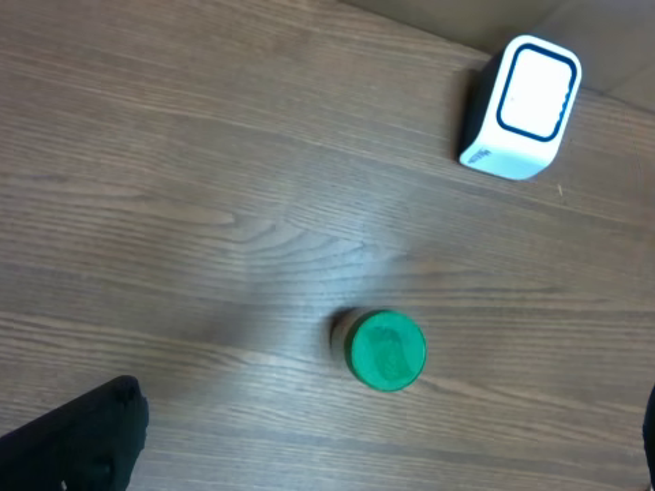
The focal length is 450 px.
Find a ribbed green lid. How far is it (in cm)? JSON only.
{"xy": [385, 341], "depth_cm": 36.6}
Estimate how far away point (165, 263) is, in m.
0.408
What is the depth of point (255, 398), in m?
0.415
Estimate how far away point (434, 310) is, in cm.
47.2
